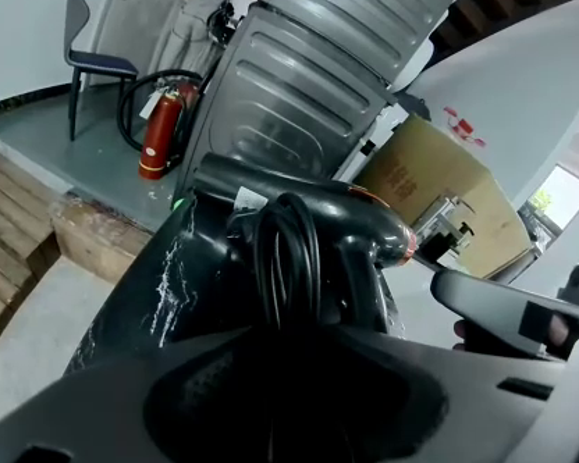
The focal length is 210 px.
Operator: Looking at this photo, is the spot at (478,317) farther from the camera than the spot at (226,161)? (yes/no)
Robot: no
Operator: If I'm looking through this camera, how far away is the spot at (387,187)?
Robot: 764 millimetres
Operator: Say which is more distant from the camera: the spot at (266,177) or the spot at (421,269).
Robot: the spot at (421,269)
